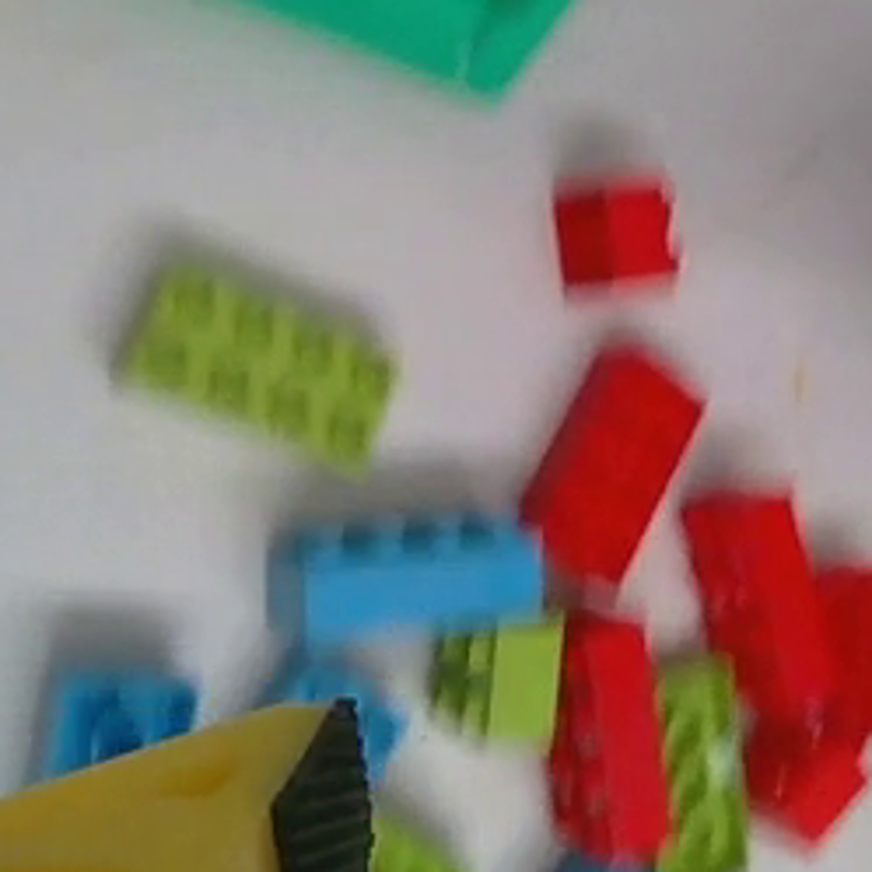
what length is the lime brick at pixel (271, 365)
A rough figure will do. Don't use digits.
six centimetres

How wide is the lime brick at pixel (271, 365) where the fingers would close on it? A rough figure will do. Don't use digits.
three centimetres

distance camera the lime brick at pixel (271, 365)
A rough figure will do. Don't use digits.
thirty-four centimetres

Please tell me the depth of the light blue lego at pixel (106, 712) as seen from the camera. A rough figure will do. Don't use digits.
thirty-one centimetres

